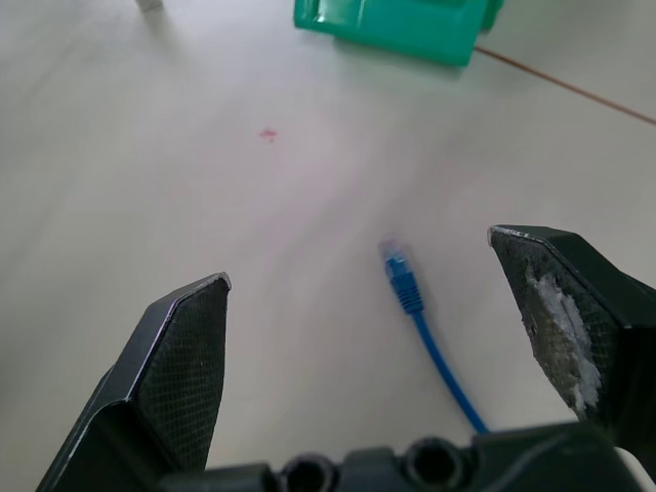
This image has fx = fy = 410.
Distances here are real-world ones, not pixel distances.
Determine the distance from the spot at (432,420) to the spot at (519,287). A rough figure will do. ~10 cm
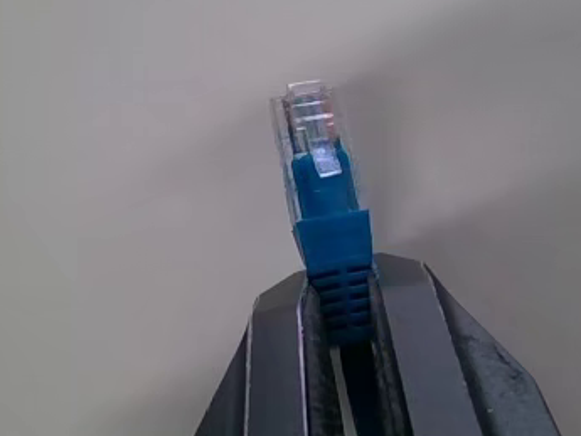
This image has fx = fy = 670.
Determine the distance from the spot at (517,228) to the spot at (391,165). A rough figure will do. ~2 cm
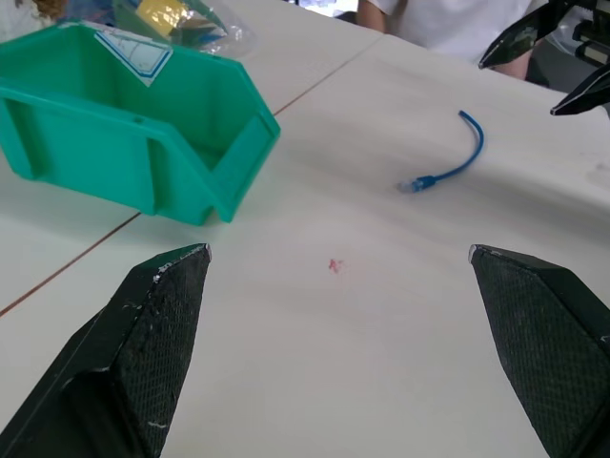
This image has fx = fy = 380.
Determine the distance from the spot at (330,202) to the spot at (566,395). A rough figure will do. ~25 cm
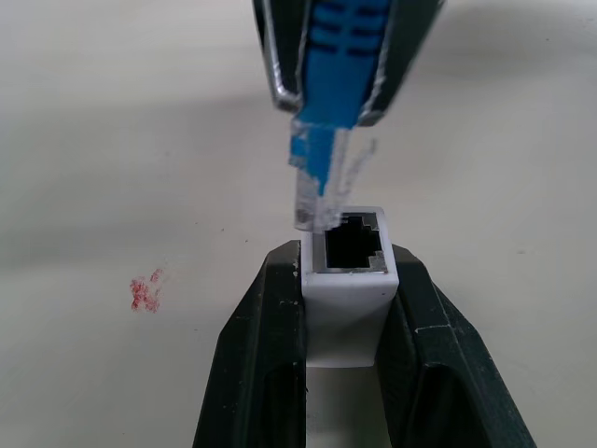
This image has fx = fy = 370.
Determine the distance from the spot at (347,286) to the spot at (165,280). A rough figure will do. ~6 cm
